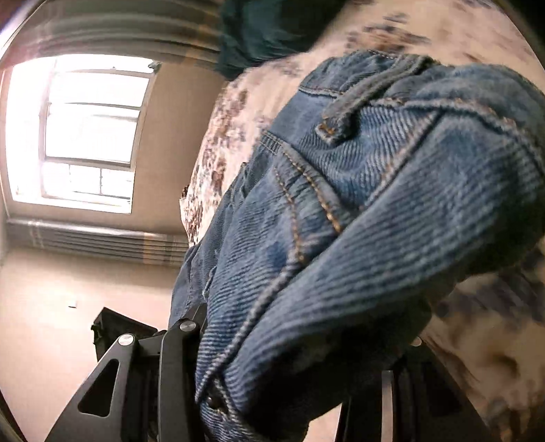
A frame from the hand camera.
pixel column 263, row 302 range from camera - 5.8 cm
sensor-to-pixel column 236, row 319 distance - 6.1 cm
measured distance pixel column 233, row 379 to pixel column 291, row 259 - 4.2 cm
